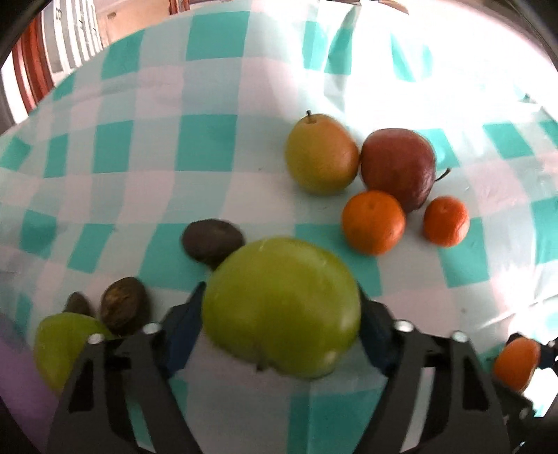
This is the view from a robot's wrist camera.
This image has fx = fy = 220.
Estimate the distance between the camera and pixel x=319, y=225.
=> Around 5.8 in.
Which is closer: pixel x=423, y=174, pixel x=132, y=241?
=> Pixel x=423, y=174.
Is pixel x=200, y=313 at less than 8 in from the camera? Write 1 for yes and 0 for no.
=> 1
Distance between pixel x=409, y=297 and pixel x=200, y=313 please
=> Around 4.6 in.
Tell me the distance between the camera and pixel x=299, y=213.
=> Around 6.1 in.
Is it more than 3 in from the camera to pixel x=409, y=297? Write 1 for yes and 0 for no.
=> 1
